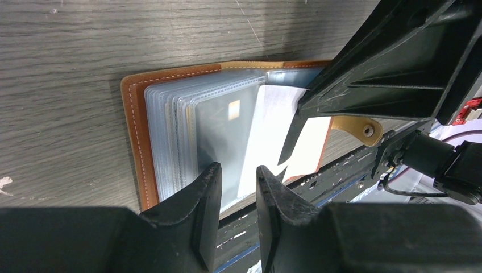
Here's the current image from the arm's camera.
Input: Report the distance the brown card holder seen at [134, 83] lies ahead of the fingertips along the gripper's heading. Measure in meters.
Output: roughly 0.013 m
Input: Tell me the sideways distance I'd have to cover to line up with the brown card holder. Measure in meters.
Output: left: 0.048 m
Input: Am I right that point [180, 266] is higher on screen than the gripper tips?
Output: no
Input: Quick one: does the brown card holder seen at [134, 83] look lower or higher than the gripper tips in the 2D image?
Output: higher
